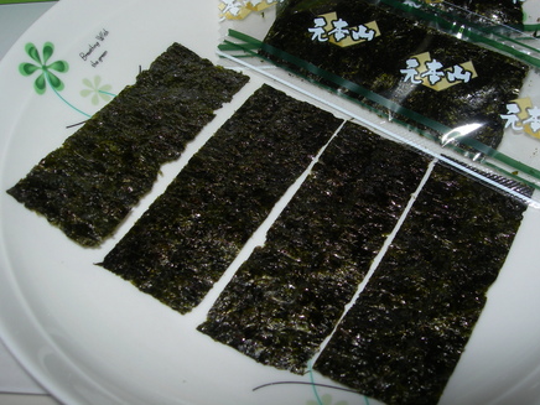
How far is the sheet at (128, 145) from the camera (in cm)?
24.2
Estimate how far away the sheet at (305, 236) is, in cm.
21.8
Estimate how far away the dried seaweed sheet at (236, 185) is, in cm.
22.9
